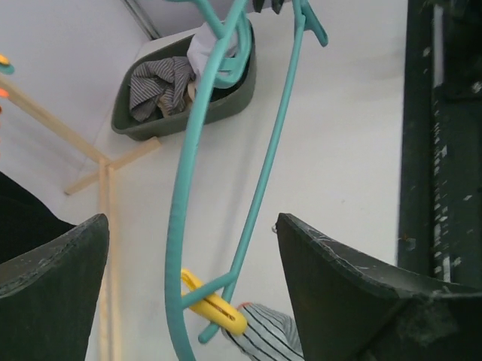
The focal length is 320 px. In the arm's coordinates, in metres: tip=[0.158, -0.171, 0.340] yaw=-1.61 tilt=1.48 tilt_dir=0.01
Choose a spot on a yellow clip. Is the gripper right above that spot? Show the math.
Yellow clip: at (215, 307)
Going straight down, the gripper lands at: (320, 328)
Offset right in the picture ~ -0.019 m
Offset up in the picture ~ -0.025 m (measured in the arm's xy plane; from this camera angle, the point appears above the landing spot)
Picture right, in the arm's axes = (cos(yaw), sin(yaw)) = (cos(-1.61), sin(-1.61)) = (-0.039, -0.999)
Picture up, in the arm's axes = (-sin(yaw), cos(yaw)) = (0.999, -0.039)
Move = offset right * picture right + offset up * picture up = -0.019 * (-0.039, -0.999) + (-0.025) * (0.999, -0.039) = (-0.024, 0.020) m
Goal = tip + move = (0.158, -0.171) + (-0.024, 0.020) = (0.134, -0.151) m
Distance to move = sqrt((-0.024)**2 + 0.020**2) = 0.031 m
Lined up (within 0.02 m)? 0.031 >= 0.02, so no
